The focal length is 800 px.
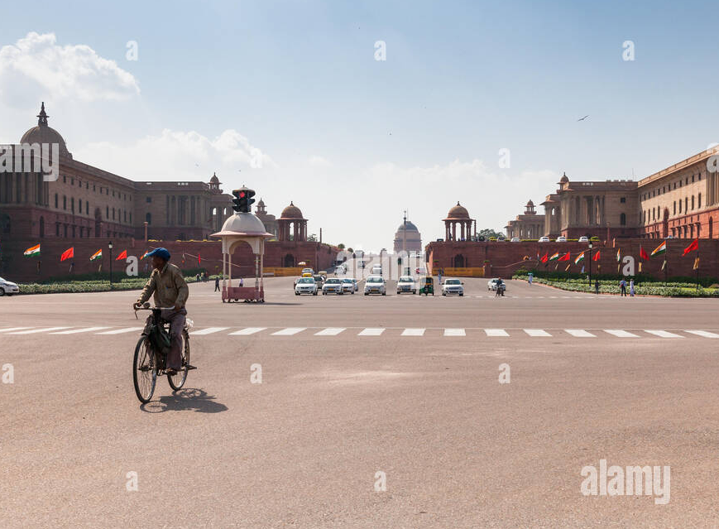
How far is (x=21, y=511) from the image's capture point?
568cm

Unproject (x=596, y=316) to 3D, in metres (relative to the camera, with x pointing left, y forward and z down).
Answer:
(-8.56, 28.59, 1.89)

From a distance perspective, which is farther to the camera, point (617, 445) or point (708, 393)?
point (708, 393)

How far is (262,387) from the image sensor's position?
1168cm

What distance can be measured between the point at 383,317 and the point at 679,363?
1530cm

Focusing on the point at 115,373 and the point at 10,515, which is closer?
the point at 10,515

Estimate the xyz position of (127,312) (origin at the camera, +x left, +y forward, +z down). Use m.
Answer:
(8.85, 30.64, 1.85)

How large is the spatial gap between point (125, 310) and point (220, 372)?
66.3ft

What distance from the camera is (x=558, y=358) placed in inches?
609

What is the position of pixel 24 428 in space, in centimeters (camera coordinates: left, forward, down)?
(362, 866, 178)

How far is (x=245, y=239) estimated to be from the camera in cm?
4822

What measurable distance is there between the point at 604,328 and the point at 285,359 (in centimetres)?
1160

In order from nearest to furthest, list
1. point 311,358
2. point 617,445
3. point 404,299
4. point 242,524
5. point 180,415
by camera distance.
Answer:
point 242,524
point 617,445
point 180,415
point 311,358
point 404,299

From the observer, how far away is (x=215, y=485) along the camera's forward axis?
637 centimetres

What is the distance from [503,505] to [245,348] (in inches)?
480

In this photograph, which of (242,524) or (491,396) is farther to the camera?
(491,396)

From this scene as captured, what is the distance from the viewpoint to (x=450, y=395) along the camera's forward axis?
1091 cm

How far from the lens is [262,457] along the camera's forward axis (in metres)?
7.32

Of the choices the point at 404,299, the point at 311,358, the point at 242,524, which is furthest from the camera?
the point at 404,299

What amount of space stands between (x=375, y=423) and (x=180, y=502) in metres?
3.41

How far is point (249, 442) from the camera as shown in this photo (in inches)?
314

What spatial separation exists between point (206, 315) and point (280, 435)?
2139 centimetres

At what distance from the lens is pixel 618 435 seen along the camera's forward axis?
8.26 meters
